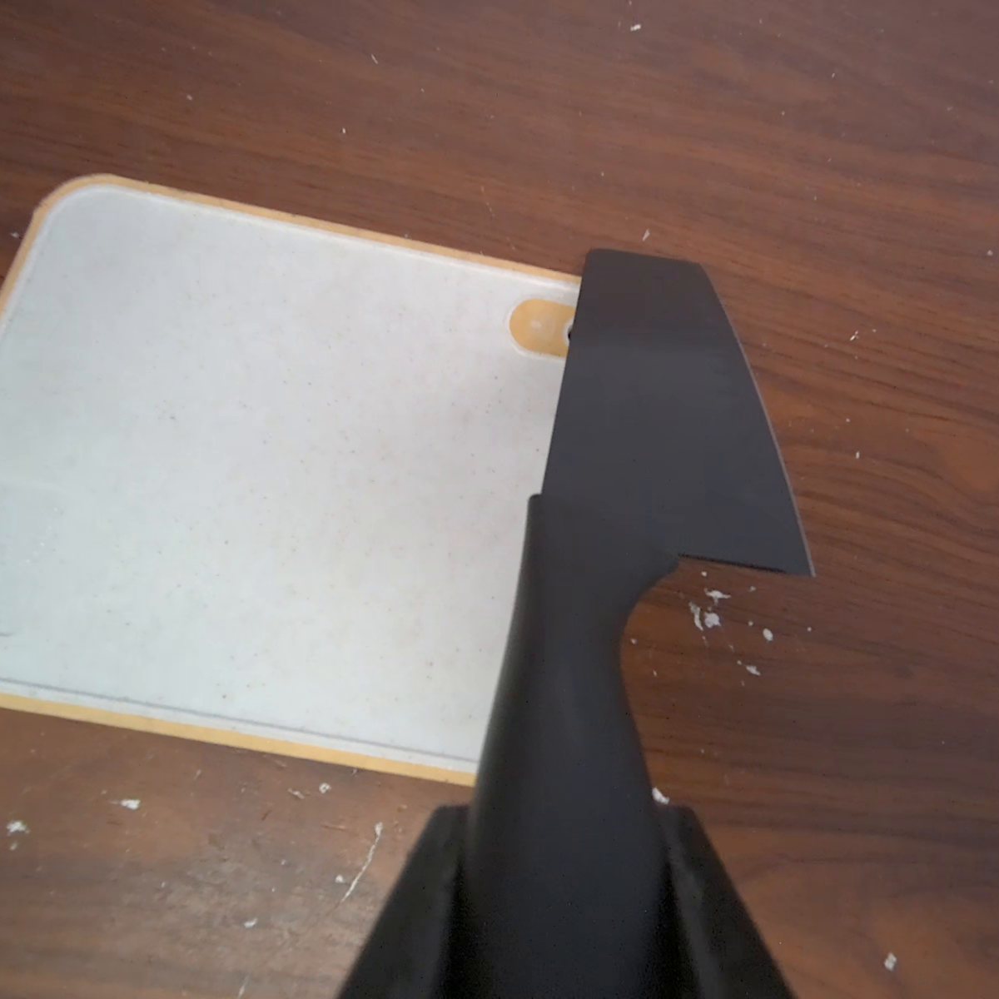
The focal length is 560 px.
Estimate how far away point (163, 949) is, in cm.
18.6
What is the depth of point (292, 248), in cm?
25.6
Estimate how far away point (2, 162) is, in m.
0.255
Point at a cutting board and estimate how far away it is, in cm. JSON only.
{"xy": [211, 529], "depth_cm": 21.9}
